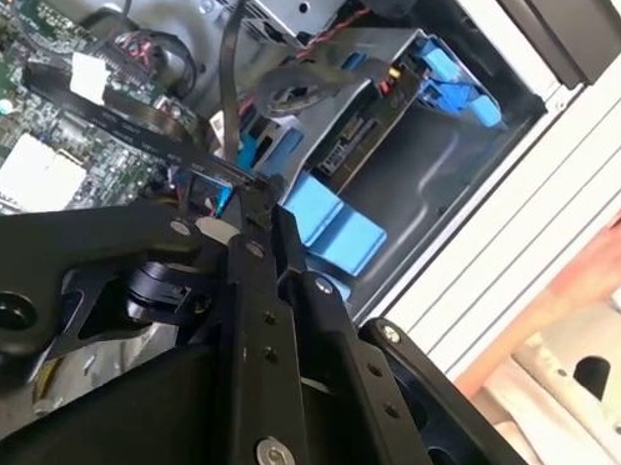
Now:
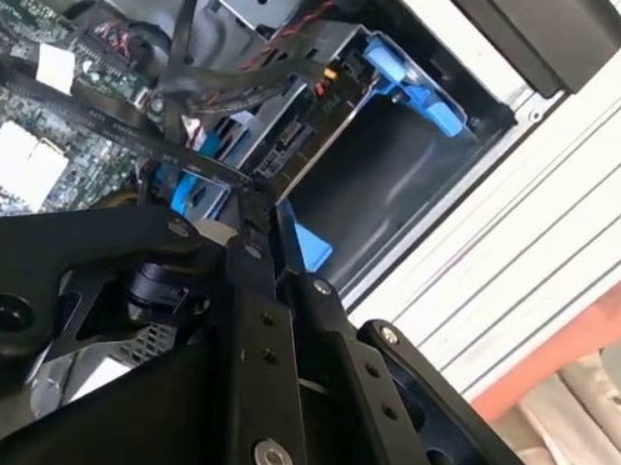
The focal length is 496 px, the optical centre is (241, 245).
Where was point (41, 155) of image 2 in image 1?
[59, 167]
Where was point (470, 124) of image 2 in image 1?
[502, 115]
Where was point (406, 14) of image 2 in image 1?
[458, 18]
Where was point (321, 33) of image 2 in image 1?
[362, 38]
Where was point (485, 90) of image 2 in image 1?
[523, 83]
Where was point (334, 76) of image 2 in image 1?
[398, 75]
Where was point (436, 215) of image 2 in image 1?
[480, 196]
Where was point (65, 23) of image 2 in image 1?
[84, 33]
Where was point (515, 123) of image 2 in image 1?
[546, 111]
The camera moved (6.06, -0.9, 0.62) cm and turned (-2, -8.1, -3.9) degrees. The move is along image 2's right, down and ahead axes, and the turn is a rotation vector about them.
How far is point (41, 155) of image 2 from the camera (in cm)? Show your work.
In image 1: (59, 167)
Lens distortion: small
Without the rotation = (59, 167) rotated by (2, 8.1, 3.9) degrees = (140, 143)
Disparity in x = 140 − 41 = 99 px
Pixels from centre = 140 − 241 = -101 px
Depth = (focal length × move right − pixels from centre × move ahead) ÷ disparity = (496 × 6.06 − (-101) × 0.62) ÷ 99 = (3005.76 − (-62.62)) ÷ 99 = 3068.38 ÷ 99 = 31.0 cm
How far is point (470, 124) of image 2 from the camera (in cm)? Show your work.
In image 1: (502, 115)
Lens distortion: small
Without the rotation = (502, 115) rotated by (2, 8.1, 3.9) degrees = (613, 106)
Disparity in x = 613 − 470 = 143 px
Pixels from centre = 613 − 241 = 372 px
Depth = (focal length × move right − pixels from centre × move ahead) ÷ disparity = (496 × 6.06 − 372 × 0.62) ÷ 143 = (3005.76 − 230.64) ÷ 143 = 2775.12 ÷ 143 = 19.4 cm
